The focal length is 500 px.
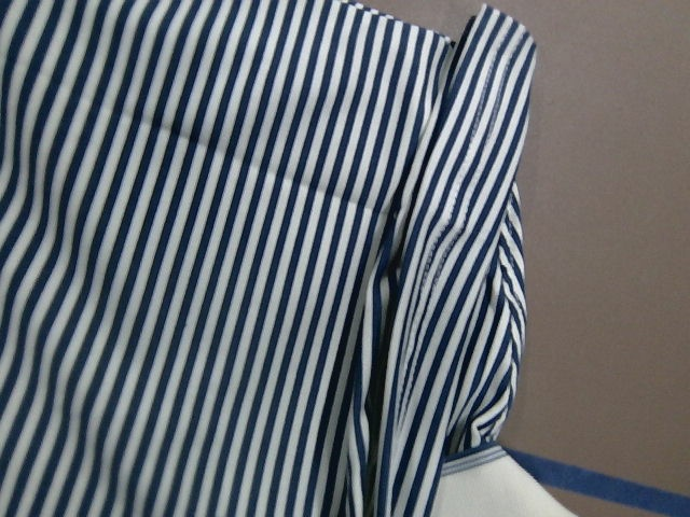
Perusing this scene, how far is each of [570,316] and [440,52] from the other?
0.12 meters

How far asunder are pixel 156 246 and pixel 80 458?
2.70 inches

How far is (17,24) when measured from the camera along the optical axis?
0.15m

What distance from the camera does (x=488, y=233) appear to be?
0.622 feet

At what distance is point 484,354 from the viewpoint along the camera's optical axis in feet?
0.60

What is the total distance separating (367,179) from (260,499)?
0.12 meters

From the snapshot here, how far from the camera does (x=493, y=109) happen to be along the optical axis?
20.0cm

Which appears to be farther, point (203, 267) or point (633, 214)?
point (633, 214)

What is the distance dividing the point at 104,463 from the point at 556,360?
0.553 ft

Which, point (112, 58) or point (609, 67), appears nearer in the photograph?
point (112, 58)

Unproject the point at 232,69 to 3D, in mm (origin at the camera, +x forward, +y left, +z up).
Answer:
(174, 40, 65)

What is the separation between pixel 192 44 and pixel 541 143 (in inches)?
5.67

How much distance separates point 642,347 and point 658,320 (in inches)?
0.60

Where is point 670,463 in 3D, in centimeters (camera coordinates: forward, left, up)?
(21.2, -13.8, -8.8)

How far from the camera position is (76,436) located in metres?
0.15

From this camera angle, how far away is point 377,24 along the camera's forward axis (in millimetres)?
194

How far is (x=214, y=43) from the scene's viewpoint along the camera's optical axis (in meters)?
0.17

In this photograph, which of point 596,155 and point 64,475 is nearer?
point 64,475

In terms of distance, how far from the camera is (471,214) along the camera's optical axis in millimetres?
190

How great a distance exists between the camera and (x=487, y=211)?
19.2cm

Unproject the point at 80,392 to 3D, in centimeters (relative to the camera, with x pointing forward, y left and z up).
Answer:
(15.2, 8.1, -4.1)
